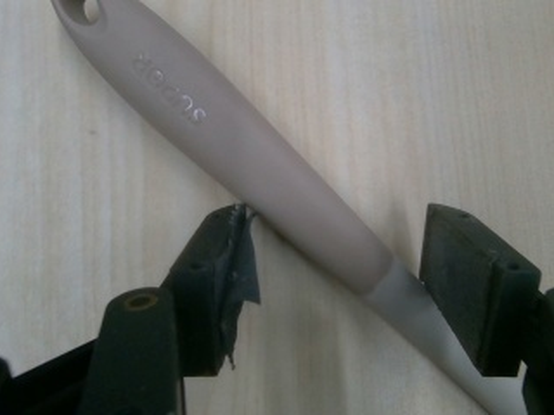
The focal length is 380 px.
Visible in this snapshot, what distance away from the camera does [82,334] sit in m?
0.116

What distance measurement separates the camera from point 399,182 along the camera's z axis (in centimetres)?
12.1

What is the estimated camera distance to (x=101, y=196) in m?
0.120

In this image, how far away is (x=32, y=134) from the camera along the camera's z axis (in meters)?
0.120

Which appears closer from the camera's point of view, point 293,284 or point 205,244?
point 205,244

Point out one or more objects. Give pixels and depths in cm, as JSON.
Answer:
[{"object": "beige handle", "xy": [220, 130], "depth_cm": 10.3}]

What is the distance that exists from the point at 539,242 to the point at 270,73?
10.3 centimetres

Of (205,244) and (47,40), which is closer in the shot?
(205,244)

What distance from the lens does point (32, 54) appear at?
0.122 m

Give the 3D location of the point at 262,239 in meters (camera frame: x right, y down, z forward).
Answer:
(-0.004, 0.008, 0.099)

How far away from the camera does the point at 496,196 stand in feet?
0.387

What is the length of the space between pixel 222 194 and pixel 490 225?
0.086 meters

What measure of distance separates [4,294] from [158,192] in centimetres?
5.3

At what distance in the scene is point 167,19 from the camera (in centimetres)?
12.3

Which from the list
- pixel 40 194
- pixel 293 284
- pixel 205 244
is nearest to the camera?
pixel 205 244

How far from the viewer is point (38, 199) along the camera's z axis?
119 mm

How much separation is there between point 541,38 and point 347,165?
0.080m

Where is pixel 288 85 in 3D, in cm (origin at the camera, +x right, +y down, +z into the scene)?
(0.4, -3.9, 12.1)
